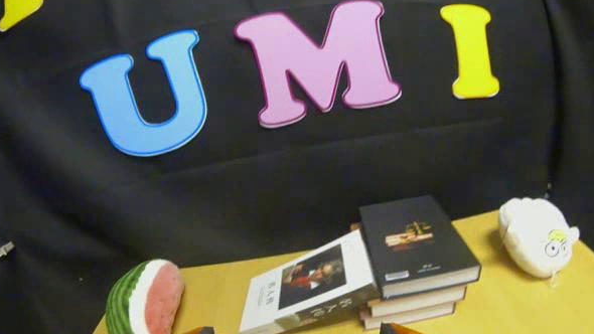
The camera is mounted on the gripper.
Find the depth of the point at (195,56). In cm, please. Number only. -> 71.4
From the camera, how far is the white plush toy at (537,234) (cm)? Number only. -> 48.0
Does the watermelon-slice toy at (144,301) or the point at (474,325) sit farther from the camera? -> watermelon-slice toy at (144,301)
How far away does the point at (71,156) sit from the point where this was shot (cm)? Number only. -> 74.9
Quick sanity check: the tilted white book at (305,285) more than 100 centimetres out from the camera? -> No.
